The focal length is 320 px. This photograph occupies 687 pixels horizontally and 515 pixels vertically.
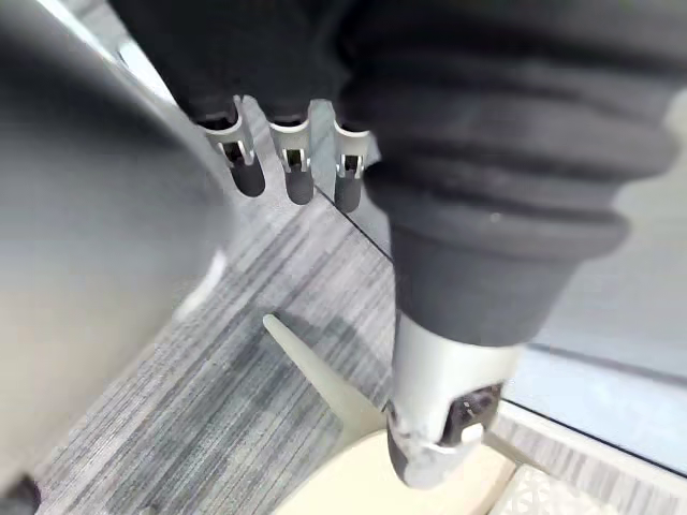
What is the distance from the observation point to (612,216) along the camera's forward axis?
45mm

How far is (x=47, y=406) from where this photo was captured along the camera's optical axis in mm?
91

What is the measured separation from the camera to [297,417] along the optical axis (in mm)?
619

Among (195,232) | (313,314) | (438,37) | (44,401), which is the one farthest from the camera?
(313,314)

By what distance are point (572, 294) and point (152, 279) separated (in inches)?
19.21

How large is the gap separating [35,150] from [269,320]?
457 mm

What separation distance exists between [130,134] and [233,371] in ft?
1.770

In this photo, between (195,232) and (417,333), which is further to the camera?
(195,232)

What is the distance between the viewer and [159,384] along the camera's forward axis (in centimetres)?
53.2

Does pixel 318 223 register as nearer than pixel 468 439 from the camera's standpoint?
No

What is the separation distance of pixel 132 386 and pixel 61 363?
533mm

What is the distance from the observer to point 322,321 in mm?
645

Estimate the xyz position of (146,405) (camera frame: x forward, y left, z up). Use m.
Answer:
(0.525, 0.327, -0.220)

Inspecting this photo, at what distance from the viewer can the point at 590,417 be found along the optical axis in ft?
1.637

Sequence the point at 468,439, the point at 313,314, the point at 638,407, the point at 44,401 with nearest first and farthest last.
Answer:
the point at 468,439 → the point at 44,401 → the point at 638,407 → the point at 313,314

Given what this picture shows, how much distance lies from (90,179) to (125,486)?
63.1 cm

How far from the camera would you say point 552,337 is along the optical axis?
58.2 cm

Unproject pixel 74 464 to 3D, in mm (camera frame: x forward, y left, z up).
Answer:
(492, 417, -297)

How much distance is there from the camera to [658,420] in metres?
0.436

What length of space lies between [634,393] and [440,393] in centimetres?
59.5

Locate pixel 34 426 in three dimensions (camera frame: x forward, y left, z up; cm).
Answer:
(9.1, 8.9, -4.5)

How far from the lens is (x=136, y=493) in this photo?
519 millimetres

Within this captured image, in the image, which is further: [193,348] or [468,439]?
[193,348]
